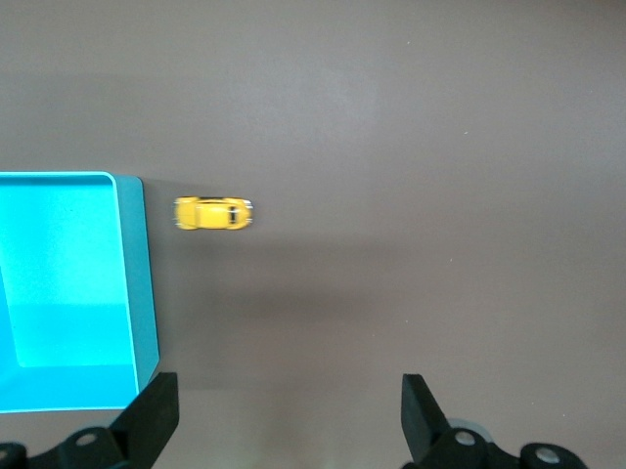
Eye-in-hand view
How far from the camera would you say the point at <120, 304> is?
59.3 centimeters
So is the point at <467, 69> further from the camera than 100 centimeters, would you say? Return a boolean.
false
I'd like to know which is nearer the camera: the point at <528, 143> or the point at <311, 408>.
the point at <528, 143>
Camera distance of the point at <515, 47>?
52.5 centimeters
Depth of the point at <23, 152> from the viewer?
53.5 centimeters
The point at <240, 173>: less than 120 centimeters from camera? Return a boolean.
true
